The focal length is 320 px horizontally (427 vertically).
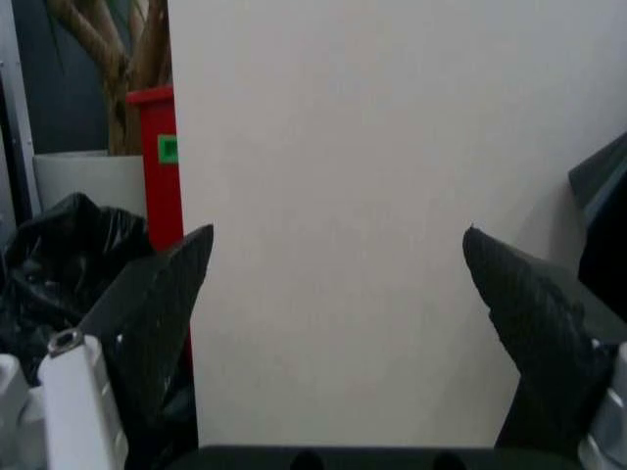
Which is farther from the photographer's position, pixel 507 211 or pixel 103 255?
pixel 103 255

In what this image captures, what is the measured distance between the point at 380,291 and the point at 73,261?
52.0 centimetres

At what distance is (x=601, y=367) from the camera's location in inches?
2.70

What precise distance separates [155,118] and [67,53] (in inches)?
16.30

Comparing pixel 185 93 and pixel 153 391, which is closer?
pixel 153 391

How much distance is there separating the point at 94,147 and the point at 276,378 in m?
0.738

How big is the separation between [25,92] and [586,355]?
1.066 meters

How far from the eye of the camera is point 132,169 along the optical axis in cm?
68.4

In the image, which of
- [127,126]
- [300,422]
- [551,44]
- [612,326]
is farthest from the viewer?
[127,126]

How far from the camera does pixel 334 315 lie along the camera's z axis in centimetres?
43.3

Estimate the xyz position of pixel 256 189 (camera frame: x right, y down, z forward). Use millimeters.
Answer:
(-74, -48, 425)

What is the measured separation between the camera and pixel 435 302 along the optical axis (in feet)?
1.330

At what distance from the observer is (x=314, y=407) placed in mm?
461

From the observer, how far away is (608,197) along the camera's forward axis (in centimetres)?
29.9

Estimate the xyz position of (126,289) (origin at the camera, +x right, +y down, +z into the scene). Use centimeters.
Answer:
(-5.0, 1.1, 8.5)

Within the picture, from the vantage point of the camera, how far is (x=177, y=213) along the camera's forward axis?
58.9 centimetres

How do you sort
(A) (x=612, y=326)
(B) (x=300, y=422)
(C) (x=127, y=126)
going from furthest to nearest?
(C) (x=127, y=126) → (B) (x=300, y=422) → (A) (x=612, y=326)

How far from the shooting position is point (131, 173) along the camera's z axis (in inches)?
26.93

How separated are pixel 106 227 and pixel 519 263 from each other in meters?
0.682

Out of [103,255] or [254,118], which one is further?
[103,255]

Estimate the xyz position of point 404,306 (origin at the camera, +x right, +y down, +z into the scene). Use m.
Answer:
(0.121, 0.069, 0.414)

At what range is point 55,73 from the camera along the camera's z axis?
0.780m
